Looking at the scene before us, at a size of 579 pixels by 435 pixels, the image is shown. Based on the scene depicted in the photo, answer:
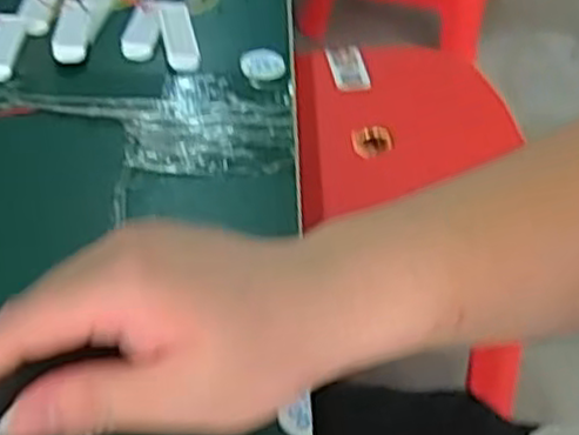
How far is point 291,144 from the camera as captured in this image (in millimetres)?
498

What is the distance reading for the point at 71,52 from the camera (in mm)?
532

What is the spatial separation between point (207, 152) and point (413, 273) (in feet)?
0.64

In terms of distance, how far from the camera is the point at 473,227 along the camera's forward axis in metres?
0.34

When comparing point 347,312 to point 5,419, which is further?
point 347,312

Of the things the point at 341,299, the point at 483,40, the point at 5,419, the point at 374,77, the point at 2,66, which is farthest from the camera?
the point at 483,40

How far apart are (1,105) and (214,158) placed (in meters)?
0.13

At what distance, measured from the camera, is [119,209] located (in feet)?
1.49

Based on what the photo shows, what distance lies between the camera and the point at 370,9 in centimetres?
173.0

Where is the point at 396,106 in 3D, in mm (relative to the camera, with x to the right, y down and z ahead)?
(120, -125, 968)

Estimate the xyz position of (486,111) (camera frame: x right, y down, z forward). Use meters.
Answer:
(0.225, -0.122, 0.981)

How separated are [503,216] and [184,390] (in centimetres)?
15.1

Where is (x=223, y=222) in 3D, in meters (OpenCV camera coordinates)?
(-0.036, 0.003, 0.470)

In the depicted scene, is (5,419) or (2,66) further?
(2,66)

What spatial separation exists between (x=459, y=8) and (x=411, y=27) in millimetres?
118

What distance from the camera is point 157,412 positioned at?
0.28m

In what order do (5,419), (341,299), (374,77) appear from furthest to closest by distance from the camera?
(374,77), (341,299), (5,419)

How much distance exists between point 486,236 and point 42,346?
175 mm

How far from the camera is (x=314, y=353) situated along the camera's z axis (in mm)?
306

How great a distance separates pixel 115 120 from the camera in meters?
0.50

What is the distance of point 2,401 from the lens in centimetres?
27.9

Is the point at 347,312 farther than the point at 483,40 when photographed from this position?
No

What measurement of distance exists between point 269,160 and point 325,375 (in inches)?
7.80
